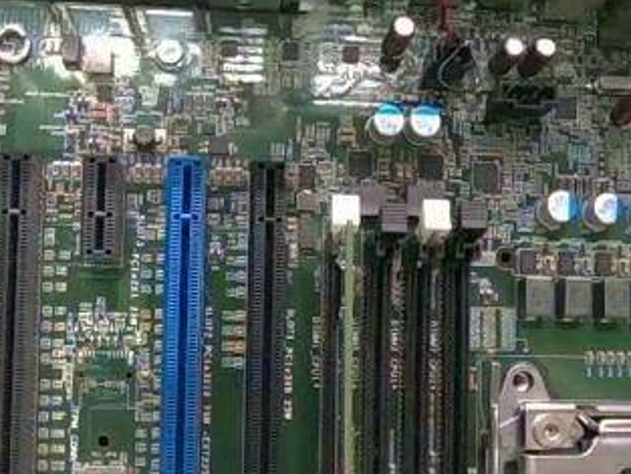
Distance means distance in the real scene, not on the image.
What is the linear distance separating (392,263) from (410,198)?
1.8cm

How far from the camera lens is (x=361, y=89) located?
0.218 metres

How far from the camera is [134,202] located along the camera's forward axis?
207 mm

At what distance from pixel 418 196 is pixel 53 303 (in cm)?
9.8

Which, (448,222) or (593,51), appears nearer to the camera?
(448,222)

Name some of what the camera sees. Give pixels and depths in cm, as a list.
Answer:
- ram (349,412): 19.7 cm

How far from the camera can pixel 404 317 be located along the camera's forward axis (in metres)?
0.206

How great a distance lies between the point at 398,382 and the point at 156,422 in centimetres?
6.3

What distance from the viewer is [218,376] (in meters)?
0.201

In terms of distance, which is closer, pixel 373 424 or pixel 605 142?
pixel 373 424

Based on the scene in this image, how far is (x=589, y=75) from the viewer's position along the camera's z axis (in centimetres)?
22.4

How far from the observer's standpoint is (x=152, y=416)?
7.77 inches

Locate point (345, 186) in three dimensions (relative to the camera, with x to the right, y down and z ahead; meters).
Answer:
(0.008, -0.013, 0.213)

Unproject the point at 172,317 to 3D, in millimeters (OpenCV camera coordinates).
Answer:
(-35, 20, 196)

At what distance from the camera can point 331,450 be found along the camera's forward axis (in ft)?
0.652

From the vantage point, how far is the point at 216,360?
20.2 centimetres
